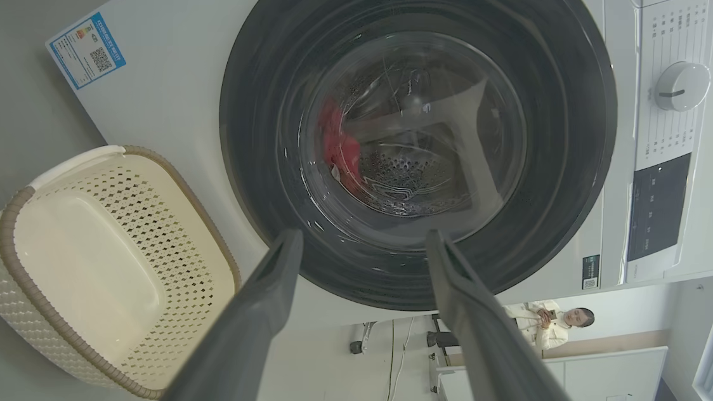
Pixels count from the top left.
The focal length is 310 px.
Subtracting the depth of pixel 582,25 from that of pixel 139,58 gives 8.8 centimetres.
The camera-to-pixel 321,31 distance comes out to 34.0 centimetres.
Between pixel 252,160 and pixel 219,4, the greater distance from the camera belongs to pixel 252,160.
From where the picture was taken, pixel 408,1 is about 31.4 centimetres away.
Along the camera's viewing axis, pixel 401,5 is 31.8 centimetres out.
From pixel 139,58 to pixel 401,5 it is 30.2 centimetres.
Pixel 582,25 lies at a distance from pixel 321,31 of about 25.7 centimetres.
